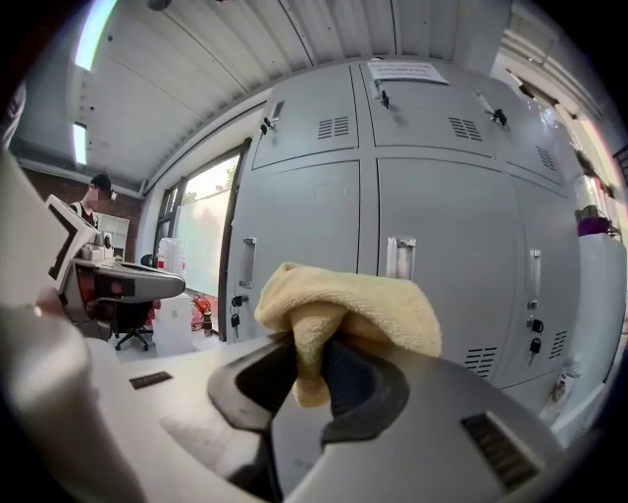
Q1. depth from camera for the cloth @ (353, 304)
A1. 7.8cm

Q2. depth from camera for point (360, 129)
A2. 24.0cm

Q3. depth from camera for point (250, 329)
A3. 28.5cm

